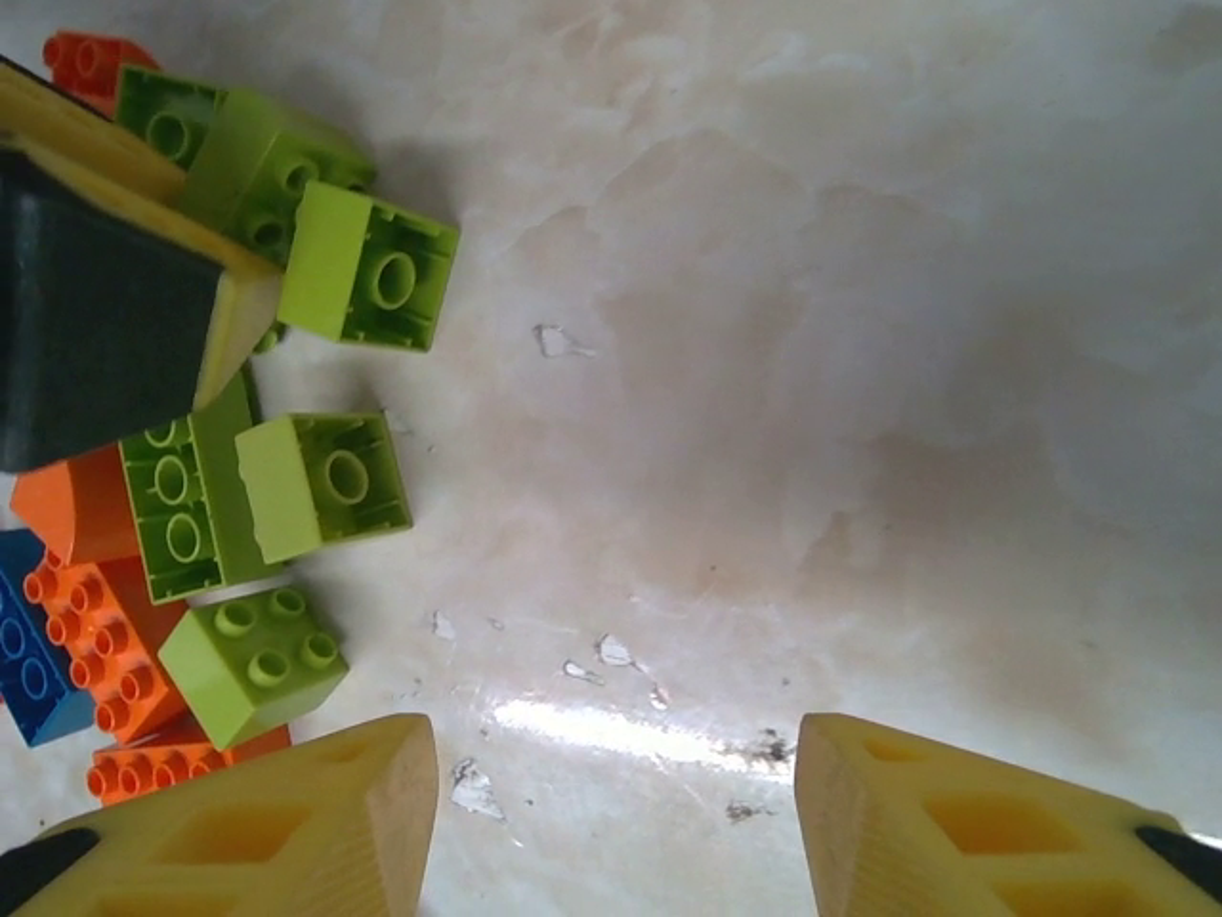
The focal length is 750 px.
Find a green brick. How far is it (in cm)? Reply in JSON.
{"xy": [319, 472], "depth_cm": 17.3}
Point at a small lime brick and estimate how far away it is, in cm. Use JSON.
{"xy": [367, 276], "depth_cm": 16.5}
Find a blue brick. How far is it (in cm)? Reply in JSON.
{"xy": [48, 707], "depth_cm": 23.4}
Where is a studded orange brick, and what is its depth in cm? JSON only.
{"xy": [104, 619], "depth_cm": 22.1}
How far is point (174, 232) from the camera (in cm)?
14.9
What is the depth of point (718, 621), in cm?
16.1
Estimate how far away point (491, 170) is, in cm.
17.8
